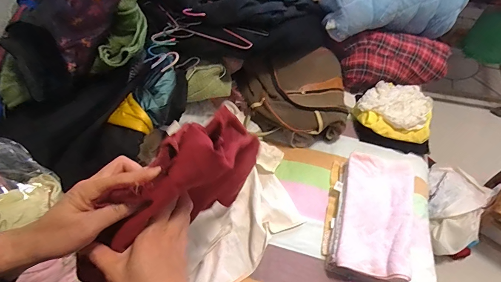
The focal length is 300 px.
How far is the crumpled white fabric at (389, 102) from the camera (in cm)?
120.0
